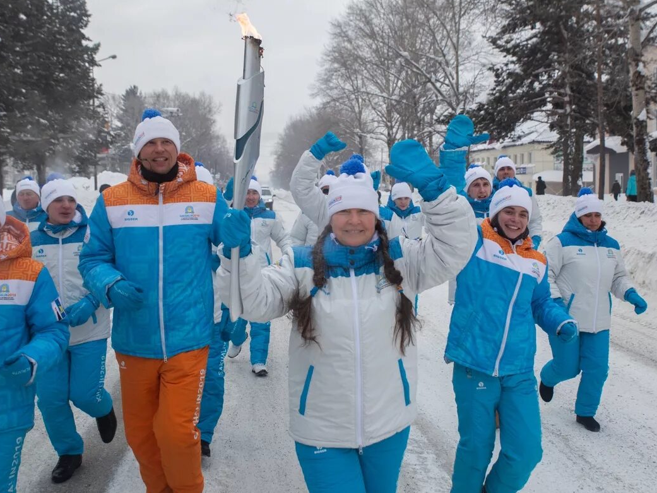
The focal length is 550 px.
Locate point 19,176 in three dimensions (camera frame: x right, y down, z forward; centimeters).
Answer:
(-3665, -832, 6633)

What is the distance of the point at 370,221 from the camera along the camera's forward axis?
8.65 ft

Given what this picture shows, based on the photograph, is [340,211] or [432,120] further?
[432,120]

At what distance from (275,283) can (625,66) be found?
63.4ft

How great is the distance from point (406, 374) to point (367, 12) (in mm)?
34144

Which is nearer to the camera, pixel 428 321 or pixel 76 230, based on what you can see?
pixel 76 230

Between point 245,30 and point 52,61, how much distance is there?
90.2 ft

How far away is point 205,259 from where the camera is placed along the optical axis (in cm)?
328

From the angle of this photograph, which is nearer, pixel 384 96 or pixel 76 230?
pixel 76 230

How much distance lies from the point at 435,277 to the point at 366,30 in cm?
3395

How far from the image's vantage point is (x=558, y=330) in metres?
3.54

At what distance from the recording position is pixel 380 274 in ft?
8.56

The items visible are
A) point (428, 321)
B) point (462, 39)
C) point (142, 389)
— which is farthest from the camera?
point (462, 39)

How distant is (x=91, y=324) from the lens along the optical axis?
400 centimetres

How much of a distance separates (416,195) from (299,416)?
3234 centimetres

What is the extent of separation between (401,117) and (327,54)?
22.9 ft

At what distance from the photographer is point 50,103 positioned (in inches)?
1042

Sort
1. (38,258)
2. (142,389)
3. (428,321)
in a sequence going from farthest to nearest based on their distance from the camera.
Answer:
(428,321) > (38,258) > (142,389)

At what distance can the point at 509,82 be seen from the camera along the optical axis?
2434 centimetres

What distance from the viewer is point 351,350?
2500 mm

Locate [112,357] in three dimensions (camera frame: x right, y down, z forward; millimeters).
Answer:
(-2628, 1353, 6775)

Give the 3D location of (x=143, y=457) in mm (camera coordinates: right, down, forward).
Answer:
(-1077, 1229, 3237)

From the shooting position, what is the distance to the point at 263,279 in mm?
2512
